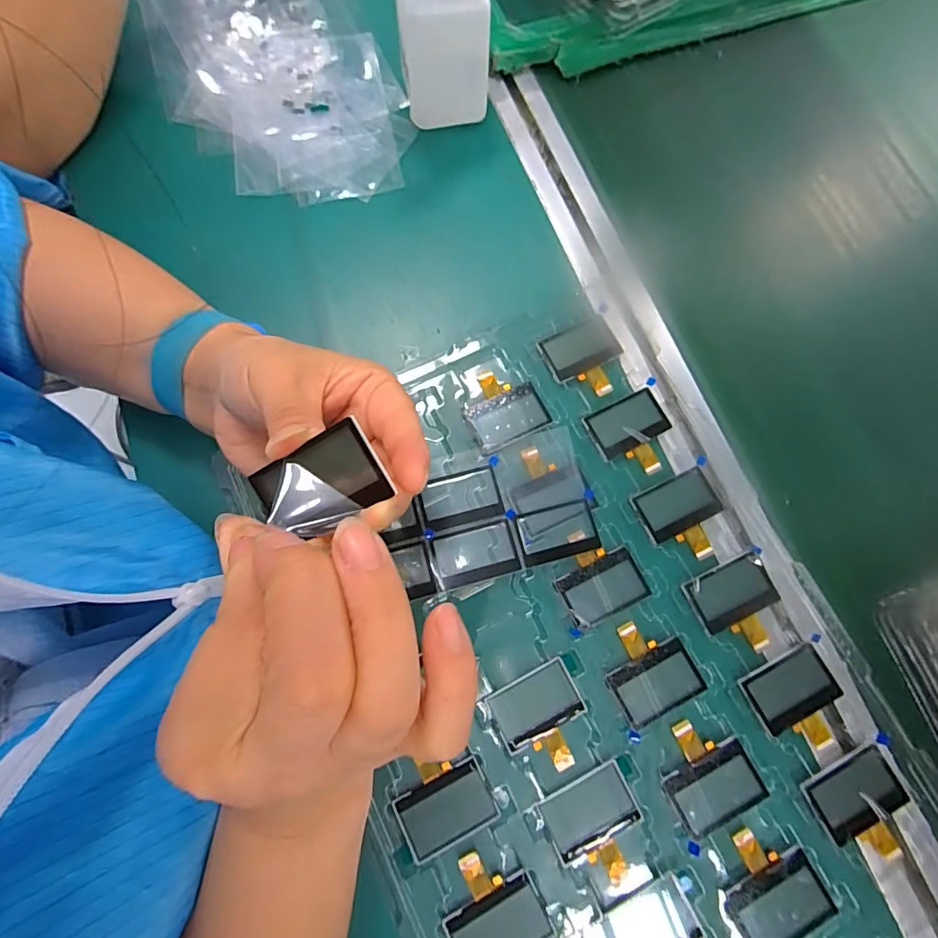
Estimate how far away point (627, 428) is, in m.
0.288
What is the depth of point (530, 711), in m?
0.251
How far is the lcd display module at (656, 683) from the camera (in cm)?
25.9
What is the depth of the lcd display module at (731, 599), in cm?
26.7
